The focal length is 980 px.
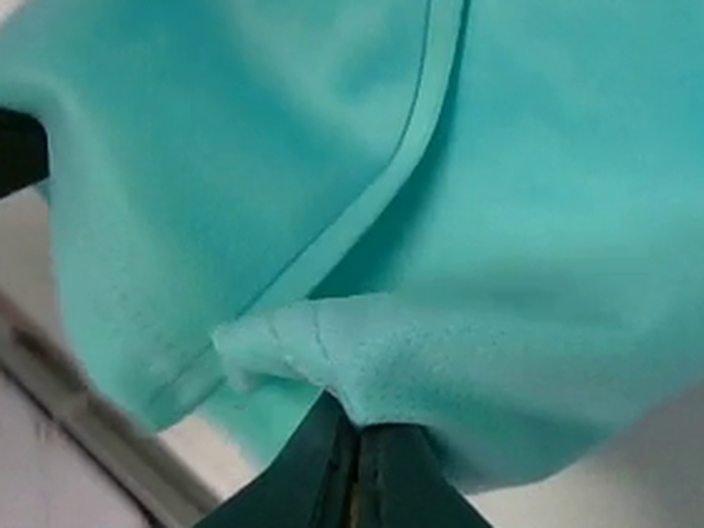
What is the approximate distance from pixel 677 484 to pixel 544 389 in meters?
0.058

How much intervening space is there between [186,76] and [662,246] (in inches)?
4.36

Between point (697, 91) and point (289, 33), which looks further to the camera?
point (289, 33)

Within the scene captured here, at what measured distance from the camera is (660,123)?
0.542ft

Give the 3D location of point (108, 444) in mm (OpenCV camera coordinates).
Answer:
(-87, 65, 354)

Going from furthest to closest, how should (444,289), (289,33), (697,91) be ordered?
(289,33) > (444,289) > (697,91)

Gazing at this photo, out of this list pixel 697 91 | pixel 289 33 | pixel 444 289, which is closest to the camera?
pixel 697 91

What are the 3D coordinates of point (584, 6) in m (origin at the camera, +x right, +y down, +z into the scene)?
(0.041, -0.045, 0.170)

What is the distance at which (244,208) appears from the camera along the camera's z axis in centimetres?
20.3

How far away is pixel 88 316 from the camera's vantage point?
0.206 m

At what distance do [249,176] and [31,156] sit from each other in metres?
0.045

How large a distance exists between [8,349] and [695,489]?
0.942 ft

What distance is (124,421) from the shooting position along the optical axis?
0.348m

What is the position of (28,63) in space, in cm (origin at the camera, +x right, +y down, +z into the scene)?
(-6.6, -4.1, 20.5)

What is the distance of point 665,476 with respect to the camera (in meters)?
0.187

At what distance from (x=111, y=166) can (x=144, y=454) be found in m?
0.168

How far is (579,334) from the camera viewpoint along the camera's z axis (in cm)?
15.0

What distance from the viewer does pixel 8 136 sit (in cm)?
20.2

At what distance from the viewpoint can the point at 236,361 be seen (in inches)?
7.01

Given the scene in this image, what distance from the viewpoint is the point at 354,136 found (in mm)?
207

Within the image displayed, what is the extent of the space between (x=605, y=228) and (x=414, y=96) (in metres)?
0.050
